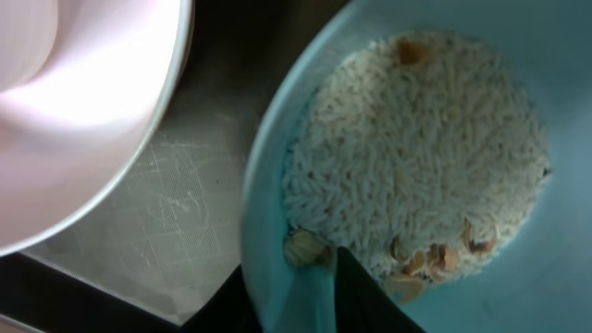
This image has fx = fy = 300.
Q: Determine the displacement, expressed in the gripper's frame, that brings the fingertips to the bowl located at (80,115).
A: 6.9 centimetres left, 4.6 centimetres up and 2.2 centimetres forward
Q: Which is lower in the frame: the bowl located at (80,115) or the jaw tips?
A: The jaw tips
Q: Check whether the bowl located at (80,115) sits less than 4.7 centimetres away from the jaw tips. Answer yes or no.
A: No
